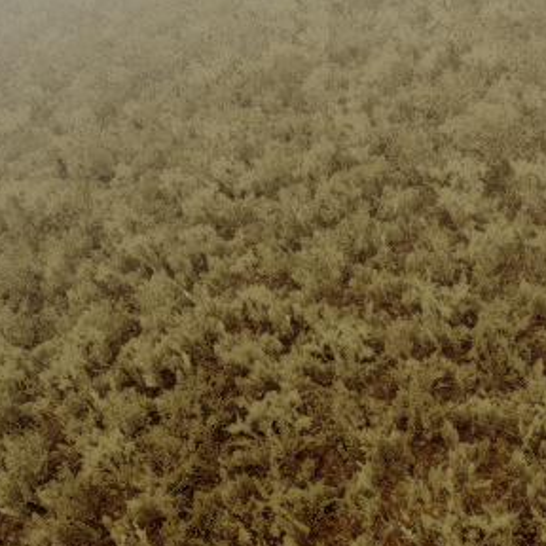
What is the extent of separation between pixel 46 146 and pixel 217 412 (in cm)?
714

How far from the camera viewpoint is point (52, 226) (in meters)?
9.03

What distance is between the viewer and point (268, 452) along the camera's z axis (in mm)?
5153

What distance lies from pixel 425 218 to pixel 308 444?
9.87ft

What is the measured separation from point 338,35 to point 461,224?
16.7ft

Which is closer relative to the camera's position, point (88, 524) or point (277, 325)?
point (88, 524)

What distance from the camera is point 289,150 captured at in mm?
8345

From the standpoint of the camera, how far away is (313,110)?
8900mm

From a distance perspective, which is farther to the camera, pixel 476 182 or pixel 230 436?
pixel 476 182

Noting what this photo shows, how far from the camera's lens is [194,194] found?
755 centimetres

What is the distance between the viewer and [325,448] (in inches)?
204

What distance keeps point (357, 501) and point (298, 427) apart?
70 cm

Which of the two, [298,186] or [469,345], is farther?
[298,186]

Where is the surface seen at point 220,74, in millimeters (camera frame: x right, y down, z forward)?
(-891, -3358, 10122)

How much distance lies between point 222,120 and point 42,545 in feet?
19.9

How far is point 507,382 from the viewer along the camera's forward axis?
5.09 metres

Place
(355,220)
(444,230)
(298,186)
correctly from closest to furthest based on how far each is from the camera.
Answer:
(444,230)
(355,220)
(298,186)

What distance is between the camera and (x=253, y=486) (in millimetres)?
5133

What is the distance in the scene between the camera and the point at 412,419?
4.74 meters

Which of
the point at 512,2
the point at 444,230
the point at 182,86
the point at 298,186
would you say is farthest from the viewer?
the point at 182,86

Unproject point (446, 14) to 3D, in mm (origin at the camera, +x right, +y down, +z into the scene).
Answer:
(2615, -3928, 9110)

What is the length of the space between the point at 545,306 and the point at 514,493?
66.3 inches

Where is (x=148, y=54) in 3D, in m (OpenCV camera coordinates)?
(-2.25, -3.96, 10.76)
